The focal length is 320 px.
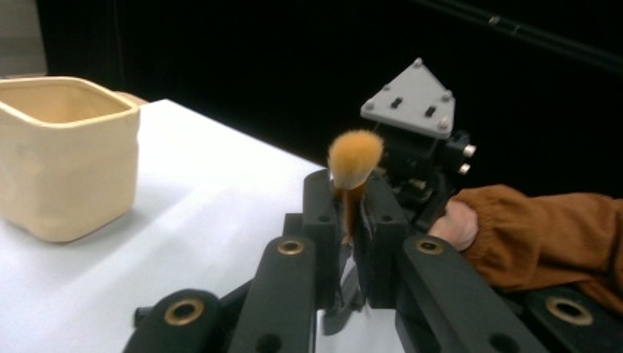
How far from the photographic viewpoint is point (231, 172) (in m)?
0.440

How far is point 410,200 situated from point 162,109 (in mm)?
482

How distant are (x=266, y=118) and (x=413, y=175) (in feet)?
2.887

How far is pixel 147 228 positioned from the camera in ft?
1.004

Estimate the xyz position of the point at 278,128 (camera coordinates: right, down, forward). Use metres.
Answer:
(-0.109, -0.156, 1.038)

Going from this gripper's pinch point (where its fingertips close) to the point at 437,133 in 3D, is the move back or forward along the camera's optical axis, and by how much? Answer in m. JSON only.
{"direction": "forward", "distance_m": 0.058}

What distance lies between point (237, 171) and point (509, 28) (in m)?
0.911

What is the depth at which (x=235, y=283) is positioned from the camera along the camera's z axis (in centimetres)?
28.4

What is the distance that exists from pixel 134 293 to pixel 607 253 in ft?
1.356

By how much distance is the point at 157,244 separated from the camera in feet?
0.960

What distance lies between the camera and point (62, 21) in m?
1.026

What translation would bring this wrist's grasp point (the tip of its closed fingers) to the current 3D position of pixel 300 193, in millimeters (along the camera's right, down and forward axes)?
(-26, 16, 339)

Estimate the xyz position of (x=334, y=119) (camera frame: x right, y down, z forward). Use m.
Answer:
(0.068, -0.176, 0.987)

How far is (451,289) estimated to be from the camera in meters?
0.058

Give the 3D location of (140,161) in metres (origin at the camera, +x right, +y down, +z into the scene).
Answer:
(-0.215, -0.020, 0.397)

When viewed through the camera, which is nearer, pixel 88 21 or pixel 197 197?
pixel 197 197

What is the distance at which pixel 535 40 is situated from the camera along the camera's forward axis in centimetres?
89.6

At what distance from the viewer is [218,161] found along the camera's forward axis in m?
0.457

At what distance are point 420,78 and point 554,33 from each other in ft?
3.205

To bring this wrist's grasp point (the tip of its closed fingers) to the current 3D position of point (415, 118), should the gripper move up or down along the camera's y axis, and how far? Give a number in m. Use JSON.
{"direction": "up", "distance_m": 0.041}

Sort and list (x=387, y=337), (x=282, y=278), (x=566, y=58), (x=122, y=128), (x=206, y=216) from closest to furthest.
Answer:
(x=282, y=278)
(x=122, y=128)
(x=387, y=337)
(x=206, y=216)
(x=566, y=58)

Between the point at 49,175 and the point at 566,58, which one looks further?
the point at 566,58

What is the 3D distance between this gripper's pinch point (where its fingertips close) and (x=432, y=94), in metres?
0.118

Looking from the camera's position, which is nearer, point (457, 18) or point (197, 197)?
point (197, 197)

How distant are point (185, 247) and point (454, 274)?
28.5 centimetres

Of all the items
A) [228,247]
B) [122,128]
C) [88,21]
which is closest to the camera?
[122,128]

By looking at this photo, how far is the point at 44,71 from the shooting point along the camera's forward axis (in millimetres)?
1425
